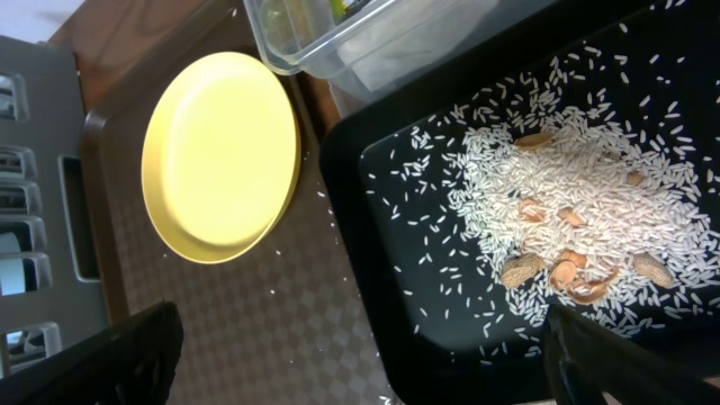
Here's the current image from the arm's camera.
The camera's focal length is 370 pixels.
- the black tray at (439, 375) lateral position vs fingertips: Right 2.1 in
- required lateral move for the yellow plate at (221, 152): Left
- Tool tip up/down in camera frame to the black tray: Down
- end effector to the yellow plate axial: 9.7 in
